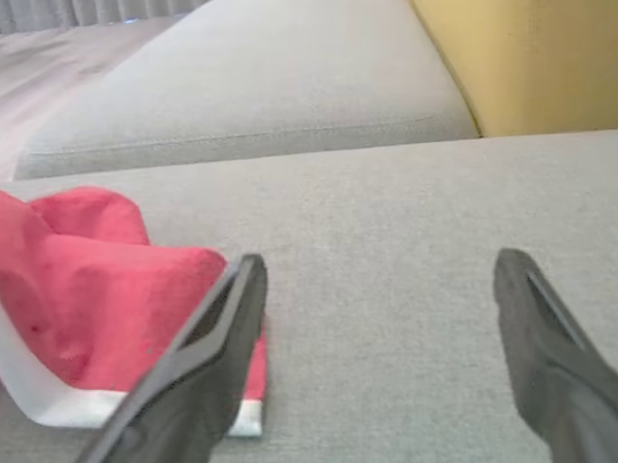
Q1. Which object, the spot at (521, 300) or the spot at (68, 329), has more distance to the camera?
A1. the spot at (68, 329)

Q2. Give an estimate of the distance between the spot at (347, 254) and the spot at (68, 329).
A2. 13.7 centimeters

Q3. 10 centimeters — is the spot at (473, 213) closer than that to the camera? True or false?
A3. false

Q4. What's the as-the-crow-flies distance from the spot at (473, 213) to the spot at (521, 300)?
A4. 24.5 centimeters

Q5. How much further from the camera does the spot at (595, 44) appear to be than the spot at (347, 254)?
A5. 20.7 centimeters

